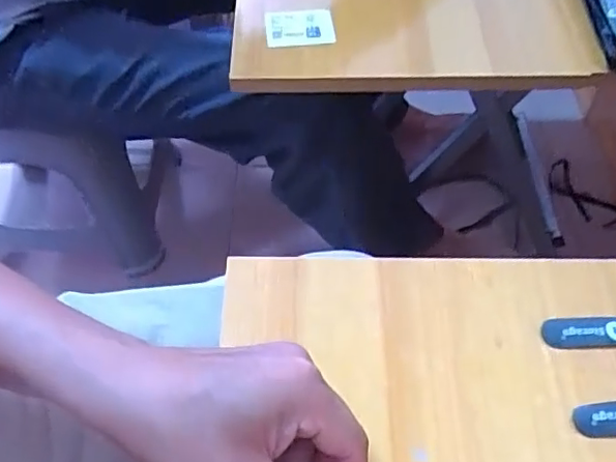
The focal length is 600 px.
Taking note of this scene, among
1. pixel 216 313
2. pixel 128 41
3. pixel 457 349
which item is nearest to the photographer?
pixel 457 349

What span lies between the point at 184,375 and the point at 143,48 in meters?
0.481

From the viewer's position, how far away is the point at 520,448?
12.22 inches

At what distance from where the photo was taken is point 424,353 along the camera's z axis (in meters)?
0.343

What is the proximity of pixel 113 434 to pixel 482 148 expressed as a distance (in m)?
1.067

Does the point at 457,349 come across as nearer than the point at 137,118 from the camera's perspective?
Yes

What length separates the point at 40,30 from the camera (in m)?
0.654

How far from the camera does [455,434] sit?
1.034 feet

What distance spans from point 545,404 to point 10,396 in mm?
324

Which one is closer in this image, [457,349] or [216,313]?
[457,349]

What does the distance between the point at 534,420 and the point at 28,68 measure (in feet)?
1.915

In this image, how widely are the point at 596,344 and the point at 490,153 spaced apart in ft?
2.923

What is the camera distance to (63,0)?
67.6 centimetres

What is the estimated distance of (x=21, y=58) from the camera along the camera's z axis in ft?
2.108

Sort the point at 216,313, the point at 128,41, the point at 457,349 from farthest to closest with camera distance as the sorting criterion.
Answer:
the point at 128,41 → the point at 216,313 → the point at 457,349

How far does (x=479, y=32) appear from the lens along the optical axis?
93.0 cm

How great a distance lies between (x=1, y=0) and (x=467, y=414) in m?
0.608

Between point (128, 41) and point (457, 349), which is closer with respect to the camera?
point (457, 349)

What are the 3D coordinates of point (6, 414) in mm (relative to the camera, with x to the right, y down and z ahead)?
(-190, 117, 365)

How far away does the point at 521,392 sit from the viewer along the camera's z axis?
0.331 metres

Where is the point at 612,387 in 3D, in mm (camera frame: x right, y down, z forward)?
(173, 90, 334)

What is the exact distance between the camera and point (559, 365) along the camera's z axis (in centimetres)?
34.4

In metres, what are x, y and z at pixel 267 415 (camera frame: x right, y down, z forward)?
(-0.018, 0.080, 0.248)
